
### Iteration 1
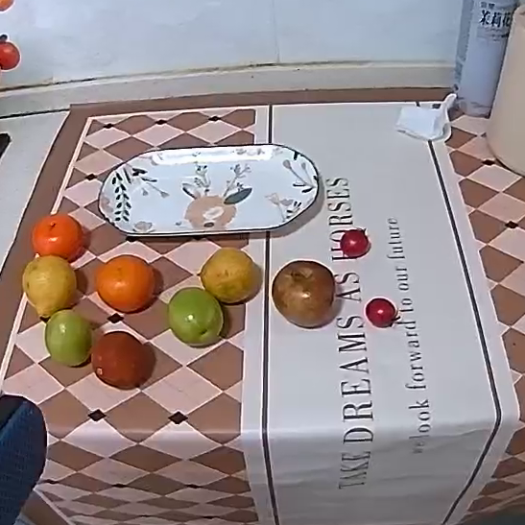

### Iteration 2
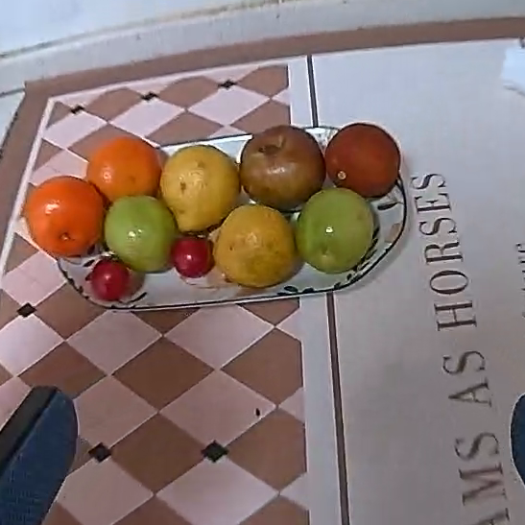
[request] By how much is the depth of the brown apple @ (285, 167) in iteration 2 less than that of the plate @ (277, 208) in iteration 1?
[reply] 11.8 inches.
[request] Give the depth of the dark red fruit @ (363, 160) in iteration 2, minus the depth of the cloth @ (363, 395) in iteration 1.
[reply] -5.4 inches.
